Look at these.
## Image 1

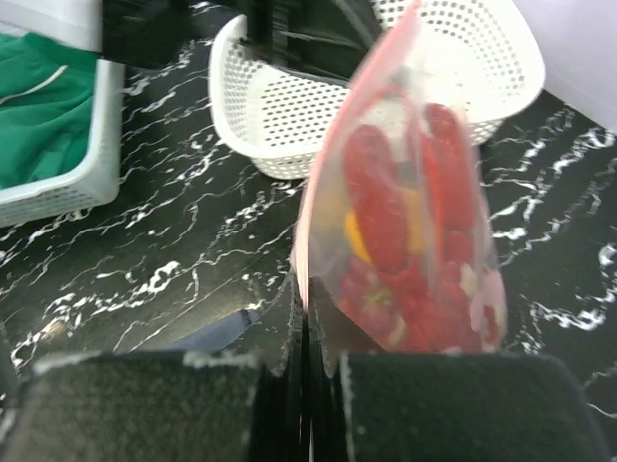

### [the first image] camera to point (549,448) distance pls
29 mm

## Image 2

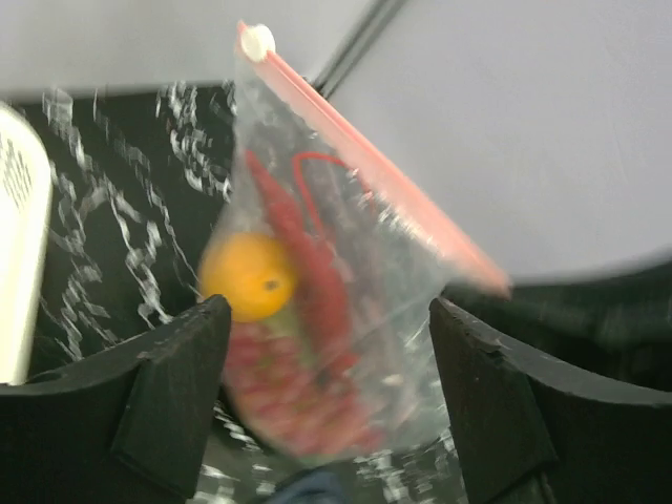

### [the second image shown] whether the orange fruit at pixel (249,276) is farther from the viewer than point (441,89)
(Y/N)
N

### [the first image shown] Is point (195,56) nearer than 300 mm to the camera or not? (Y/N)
N

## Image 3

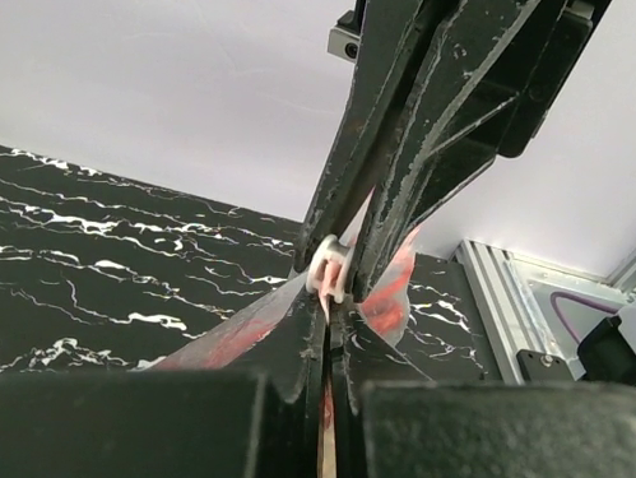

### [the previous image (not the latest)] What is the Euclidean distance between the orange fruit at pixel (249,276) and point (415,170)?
463 mm

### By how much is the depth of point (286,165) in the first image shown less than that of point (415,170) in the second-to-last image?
230 mm

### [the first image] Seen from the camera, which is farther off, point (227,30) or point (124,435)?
Point (227,30)

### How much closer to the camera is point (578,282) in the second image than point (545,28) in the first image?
239 mm

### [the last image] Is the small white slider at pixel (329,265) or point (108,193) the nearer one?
The small white slider at pixel (329,265)

